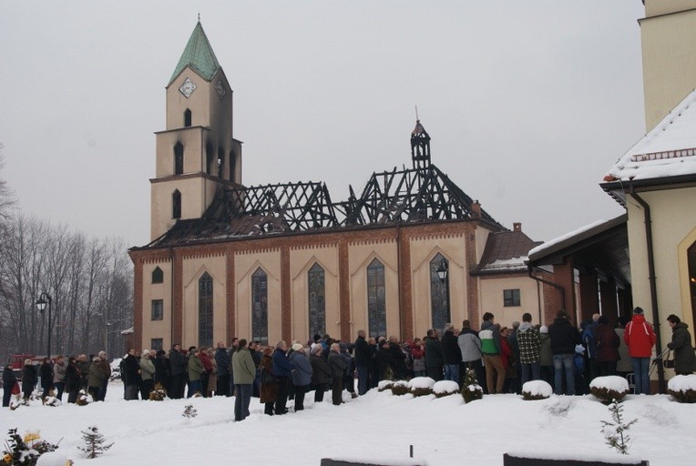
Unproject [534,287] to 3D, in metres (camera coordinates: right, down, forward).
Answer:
(8.49, 2.47, 40.41)

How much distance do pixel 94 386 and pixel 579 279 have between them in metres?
13.0

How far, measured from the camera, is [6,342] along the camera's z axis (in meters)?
77.6

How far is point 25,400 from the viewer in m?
24.0

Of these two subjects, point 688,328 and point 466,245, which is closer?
point 688,328

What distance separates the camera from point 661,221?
1669 centimetres

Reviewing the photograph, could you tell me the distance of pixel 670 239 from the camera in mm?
16516

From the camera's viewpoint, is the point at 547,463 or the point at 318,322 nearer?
the point at 547,463

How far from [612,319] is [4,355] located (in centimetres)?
6739

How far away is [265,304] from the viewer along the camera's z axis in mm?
45781

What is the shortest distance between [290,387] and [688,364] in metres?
8.65

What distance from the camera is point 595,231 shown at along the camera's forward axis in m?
18.4

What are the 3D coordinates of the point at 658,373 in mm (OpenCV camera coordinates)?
(5684, 2579, 16250)

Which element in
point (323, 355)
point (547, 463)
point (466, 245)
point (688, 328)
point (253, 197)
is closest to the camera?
point (547, 463)

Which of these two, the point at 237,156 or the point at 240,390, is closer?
the point at 240,390

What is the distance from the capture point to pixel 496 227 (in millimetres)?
44781

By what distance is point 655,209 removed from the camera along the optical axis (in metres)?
16.8

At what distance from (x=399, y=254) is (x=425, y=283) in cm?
192

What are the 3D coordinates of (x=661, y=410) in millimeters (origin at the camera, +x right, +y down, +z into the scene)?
(4764, 2703, 13461)

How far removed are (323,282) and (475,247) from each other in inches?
313

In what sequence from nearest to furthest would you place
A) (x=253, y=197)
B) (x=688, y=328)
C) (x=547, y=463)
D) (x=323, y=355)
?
(x=547, y=463) < (x=688, y=328) < (x=323, y=355) < (x=253, y=197)

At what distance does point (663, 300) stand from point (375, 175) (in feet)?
99.9

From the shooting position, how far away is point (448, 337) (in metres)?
18.9
